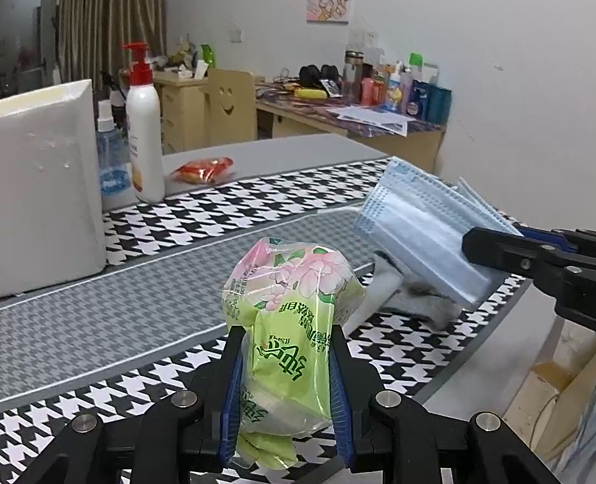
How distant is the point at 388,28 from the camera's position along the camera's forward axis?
1.177 m

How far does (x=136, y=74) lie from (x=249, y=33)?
198.8 centimetres

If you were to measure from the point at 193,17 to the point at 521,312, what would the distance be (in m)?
3.211

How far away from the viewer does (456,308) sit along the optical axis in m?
0.265

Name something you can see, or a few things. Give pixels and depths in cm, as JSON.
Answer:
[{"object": "blue spray bottle", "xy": [110, 163], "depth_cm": 38.6}]

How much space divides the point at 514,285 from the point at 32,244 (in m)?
0.478

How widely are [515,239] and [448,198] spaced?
0.045 metres

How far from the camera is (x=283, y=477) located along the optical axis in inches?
5.82

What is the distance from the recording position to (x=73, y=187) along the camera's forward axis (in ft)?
0.707

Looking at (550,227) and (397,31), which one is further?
(397,31)

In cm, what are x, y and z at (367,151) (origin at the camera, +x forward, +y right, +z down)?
(65.8, 14.2, -18.5)

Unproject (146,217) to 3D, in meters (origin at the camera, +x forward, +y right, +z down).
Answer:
(0.356, -0.174, -0.028)

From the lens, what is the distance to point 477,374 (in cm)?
21.6

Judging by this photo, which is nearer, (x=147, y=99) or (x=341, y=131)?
(x=147, y=99)

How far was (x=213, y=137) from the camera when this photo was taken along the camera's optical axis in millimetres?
1385

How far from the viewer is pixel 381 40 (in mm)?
1230

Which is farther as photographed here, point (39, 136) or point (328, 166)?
point (328, 166)

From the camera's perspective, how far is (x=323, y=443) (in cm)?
16.8
